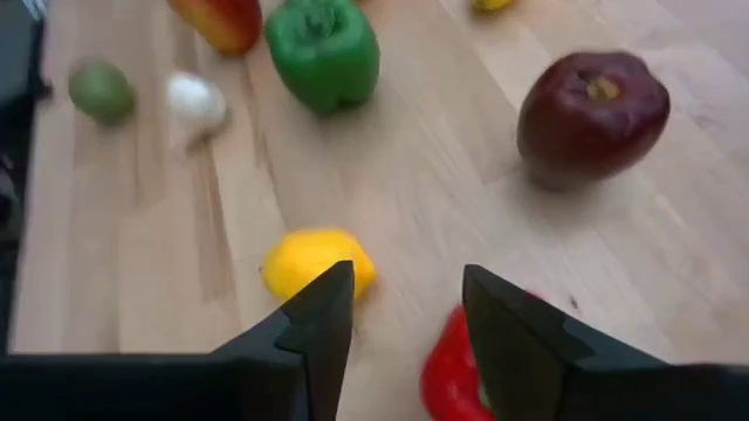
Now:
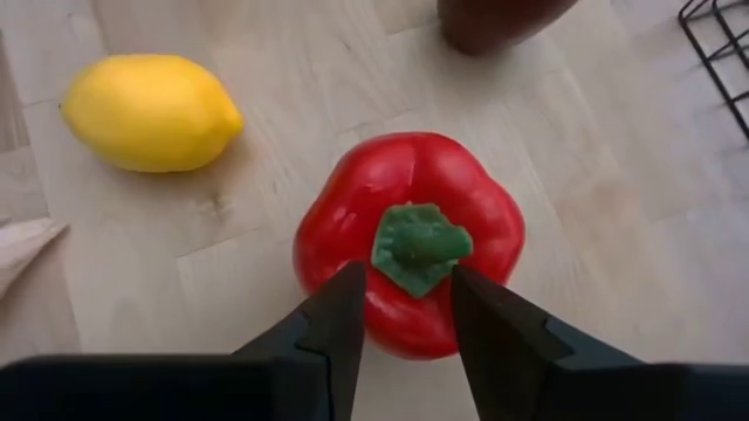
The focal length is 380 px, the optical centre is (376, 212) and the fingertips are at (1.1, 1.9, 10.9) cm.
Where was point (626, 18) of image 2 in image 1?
[721, 139]
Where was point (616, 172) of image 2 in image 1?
[732, 291]
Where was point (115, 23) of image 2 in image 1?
[289, 203]
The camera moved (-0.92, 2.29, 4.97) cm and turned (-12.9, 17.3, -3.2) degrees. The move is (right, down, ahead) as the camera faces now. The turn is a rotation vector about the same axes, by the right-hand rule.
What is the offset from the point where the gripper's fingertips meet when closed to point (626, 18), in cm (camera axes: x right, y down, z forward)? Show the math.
In image 1: (721, 139)
Lens distortion: small
Without the rotation = (721, 139) rotated by (12.9, -17.3, 3.2) degrees = (570, 83)
Shift in y = 83 - 18 = 65 px
Pixels from centre = 83 - 212 = -129 px
Depth = (focal length * move down - pixels from centre * move ahead) / shift = (380 * 2.29 - (-129) * 4.97) / 65 = (870.2 - (-641.13)) / 65 = 1511.33 / 65 = 23.3 cm
Right of the camera: about 15.5 cm
Down from the camera: about -12.1 cm
From the fingertips = (right, down, depth) - fingertips = (15.5, -12.1, 23.3) - (1.1, 1.9, 10.9) = (14.4, -14.0, 12.4) cm
Would closing now pinch that exact spot? no
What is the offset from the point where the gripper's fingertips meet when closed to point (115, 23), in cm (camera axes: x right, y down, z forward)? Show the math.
In image 1: (289, 203)
Lens distortion: small
Without the rotation = (289, 203) rotated by (12.9, -17.3, 3.2) degrees = (152, 98)
Shift in y = 98 - 23 = 75 px
Pixels from centre = 98 - 212 = -114 px
Depth = (focal length * move down - pixels from centre * move ahead) / shift = (380 * 2.29 - (-114) * 4.97) / 75 = (870.2 - (-566.58)) / 75 = 1436.78 / 75 = 19.2 cm
Right of the camera: about -13.4 cm
Down from the camera: about -9.7 cm
From the fingertips = (right, down, depth) - fingertips = (-13.4, -9.7, 19.2) - (1.1, 1.9, 10.9) = (-14.5, -11.6, 8.3) cm
Would closing now pinch that exact spot? no
